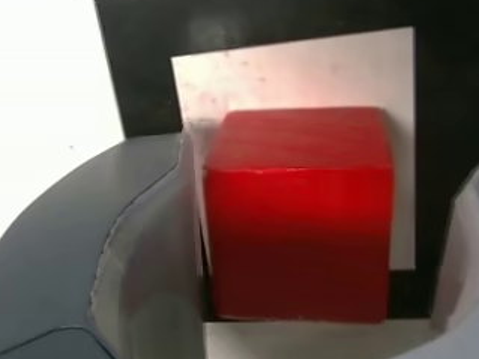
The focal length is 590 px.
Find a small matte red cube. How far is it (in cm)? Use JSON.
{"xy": [299, 179], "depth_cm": 12.3}
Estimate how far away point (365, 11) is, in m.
0.143
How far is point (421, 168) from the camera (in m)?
0.158
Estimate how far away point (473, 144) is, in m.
0.153
